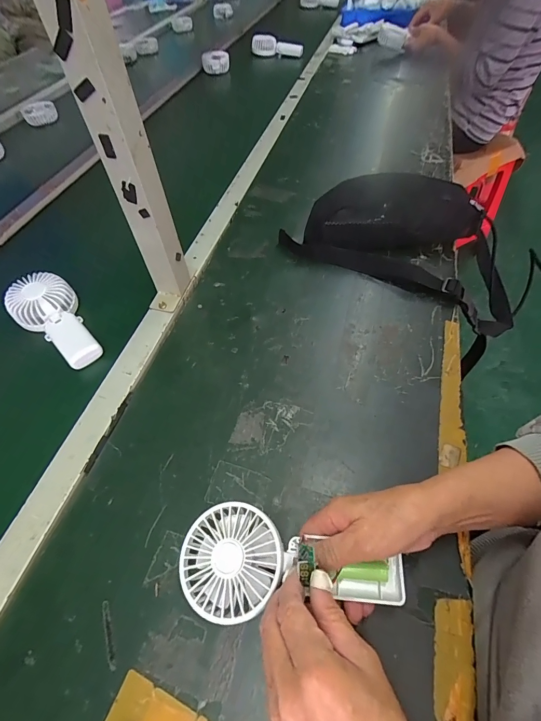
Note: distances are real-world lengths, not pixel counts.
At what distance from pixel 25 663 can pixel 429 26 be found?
1.65 meters

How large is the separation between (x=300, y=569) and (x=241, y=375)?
237mm

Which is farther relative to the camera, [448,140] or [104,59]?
[448,140]

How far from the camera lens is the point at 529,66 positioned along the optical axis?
971 millimetres

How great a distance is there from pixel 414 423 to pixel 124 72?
1.526 feet

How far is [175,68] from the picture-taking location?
135.6 cm

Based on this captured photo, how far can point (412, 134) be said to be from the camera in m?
0.77

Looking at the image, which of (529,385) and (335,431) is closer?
(335,431)

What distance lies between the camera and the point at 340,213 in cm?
54.2

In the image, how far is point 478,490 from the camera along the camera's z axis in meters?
0.28

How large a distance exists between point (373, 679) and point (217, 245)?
1.900 feet

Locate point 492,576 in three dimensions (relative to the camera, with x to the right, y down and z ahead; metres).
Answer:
(0.207, 0.201, 0.314)

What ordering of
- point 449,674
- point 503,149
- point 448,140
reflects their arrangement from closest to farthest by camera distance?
point 449,674, point 448,140, point 503,149

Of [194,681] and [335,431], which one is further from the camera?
[335,431]

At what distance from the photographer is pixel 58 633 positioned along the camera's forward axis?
11.75 inches

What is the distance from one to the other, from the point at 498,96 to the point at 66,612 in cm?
154.9

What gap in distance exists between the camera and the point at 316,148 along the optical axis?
0.78m

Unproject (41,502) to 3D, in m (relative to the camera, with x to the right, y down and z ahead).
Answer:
(-0.240, 0.149, 0.354)

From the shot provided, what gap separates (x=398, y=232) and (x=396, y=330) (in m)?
0.19

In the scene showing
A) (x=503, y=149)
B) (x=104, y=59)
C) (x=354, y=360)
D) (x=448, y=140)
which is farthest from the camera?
(x=503, y=149)

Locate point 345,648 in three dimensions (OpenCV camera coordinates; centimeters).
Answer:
(4.8, 18.5, 21.7)

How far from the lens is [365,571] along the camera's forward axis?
0.921 feet

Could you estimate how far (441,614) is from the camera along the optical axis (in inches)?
11.35
